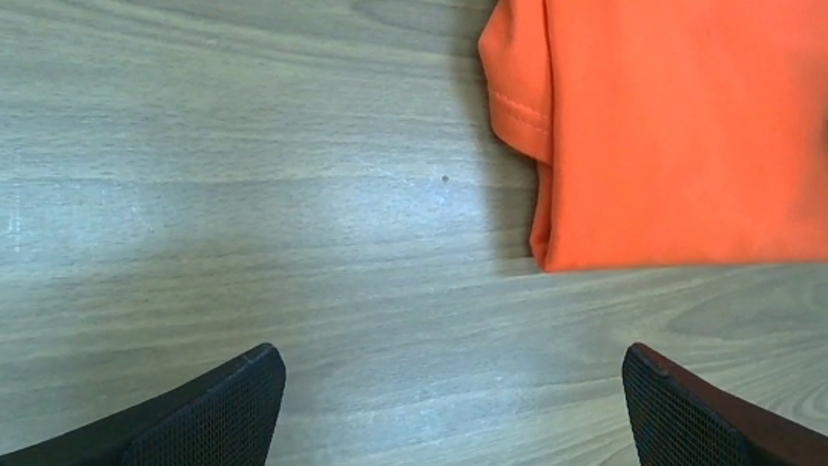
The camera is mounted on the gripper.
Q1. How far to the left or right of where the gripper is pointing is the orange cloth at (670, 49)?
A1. Looks like 3.8in right.

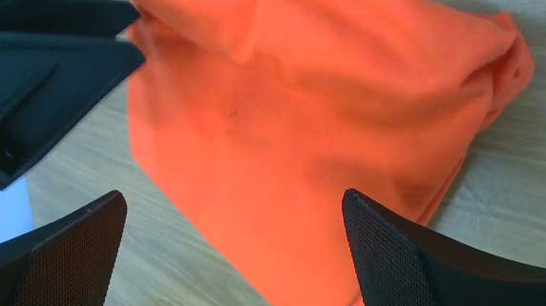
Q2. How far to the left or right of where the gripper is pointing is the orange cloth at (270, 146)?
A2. Looks like 0.8in right.

